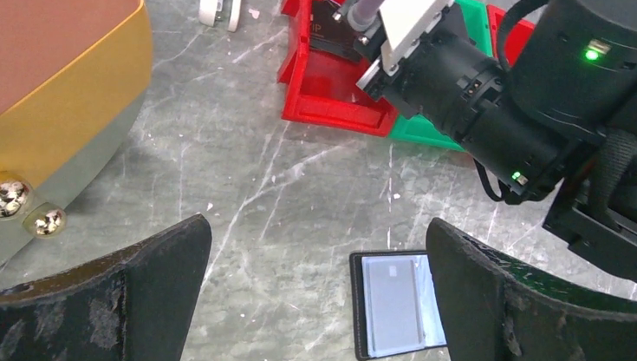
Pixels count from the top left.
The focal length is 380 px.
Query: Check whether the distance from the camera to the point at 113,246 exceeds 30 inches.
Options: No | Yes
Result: No
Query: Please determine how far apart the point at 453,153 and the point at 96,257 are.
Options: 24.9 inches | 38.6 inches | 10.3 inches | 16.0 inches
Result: 16.0 inches
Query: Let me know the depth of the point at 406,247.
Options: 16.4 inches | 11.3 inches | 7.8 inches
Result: 16.4 inches
